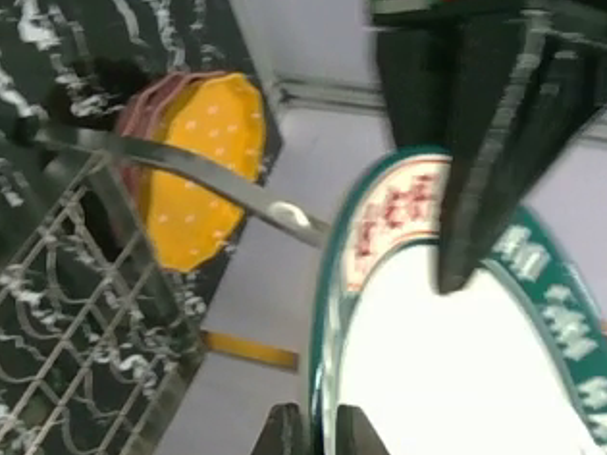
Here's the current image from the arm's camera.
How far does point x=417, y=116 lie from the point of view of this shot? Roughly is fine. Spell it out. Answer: nine inches
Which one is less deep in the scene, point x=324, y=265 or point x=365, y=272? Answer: point x=324, y=265
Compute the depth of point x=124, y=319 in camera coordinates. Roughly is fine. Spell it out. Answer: thirty inches
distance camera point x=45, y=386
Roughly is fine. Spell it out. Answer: twenty-six inches
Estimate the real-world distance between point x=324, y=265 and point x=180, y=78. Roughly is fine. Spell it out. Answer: twenty-two inches
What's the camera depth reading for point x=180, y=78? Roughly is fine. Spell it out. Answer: twenty-eight inches
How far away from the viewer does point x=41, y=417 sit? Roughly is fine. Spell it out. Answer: twenty-six inches
